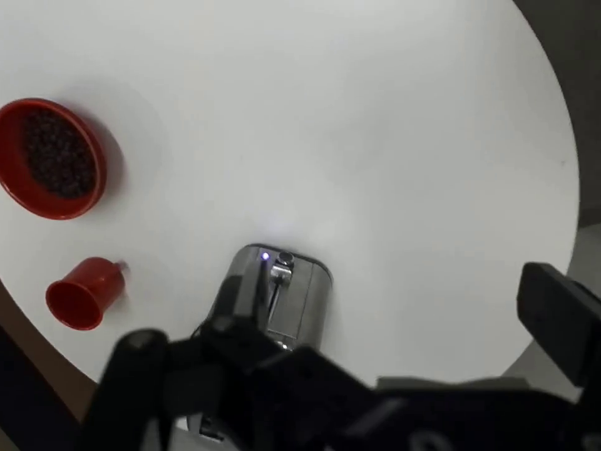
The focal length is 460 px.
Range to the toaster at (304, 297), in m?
0.585 metres
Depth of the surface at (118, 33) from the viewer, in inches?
22.7 inches
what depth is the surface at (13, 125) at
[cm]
61.7 centimetres
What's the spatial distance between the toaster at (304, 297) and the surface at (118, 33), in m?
0.403 metres
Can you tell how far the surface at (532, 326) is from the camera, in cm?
15.2 centimetres
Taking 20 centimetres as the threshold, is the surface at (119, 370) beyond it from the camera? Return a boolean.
false
